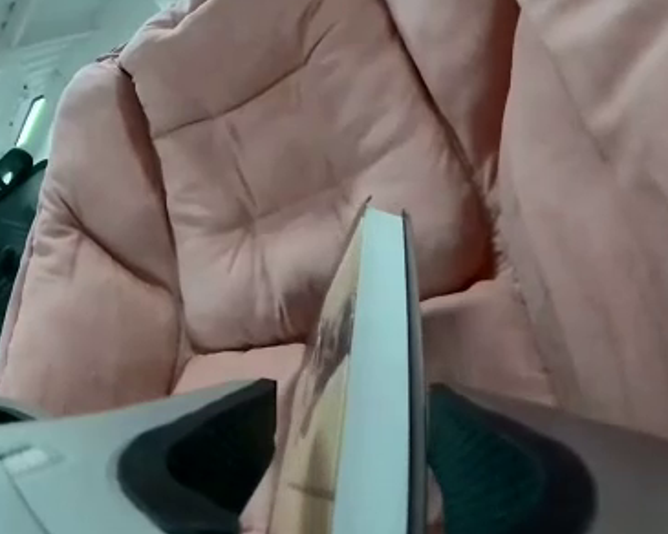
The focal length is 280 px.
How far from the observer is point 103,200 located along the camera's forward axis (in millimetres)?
296

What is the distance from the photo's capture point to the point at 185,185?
32.1 cm

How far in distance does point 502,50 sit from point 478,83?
0.029m

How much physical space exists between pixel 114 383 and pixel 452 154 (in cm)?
40.6

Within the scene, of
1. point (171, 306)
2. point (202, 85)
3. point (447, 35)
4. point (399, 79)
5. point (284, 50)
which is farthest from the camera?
point (171, 306)

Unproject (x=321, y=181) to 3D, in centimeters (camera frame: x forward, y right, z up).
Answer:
(27.3, -1.3, 8.7)

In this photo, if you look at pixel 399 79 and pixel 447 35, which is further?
pixel 399 79

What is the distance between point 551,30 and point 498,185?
111mm

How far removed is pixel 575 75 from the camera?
0.072 metres

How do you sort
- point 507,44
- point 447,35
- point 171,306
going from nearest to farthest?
1. point 507,44
2. point 447,35
3. point 171,306

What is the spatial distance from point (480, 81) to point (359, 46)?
0.131 m

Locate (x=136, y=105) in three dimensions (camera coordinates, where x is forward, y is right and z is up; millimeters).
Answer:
(318, -294, 234)

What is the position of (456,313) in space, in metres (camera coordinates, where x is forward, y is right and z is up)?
(0.206, 0.097, -0.038)

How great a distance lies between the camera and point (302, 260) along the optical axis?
0.920 ft

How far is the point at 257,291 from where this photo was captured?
30.2 centimetres

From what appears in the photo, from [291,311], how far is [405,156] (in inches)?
7.55

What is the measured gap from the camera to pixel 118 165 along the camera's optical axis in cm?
30.5

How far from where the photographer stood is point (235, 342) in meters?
0.313

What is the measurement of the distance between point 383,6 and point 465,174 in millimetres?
193

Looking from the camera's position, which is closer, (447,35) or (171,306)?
(447,35)

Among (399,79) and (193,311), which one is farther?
(193,311)

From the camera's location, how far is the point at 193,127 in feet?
1.012

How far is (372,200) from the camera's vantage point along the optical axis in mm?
241
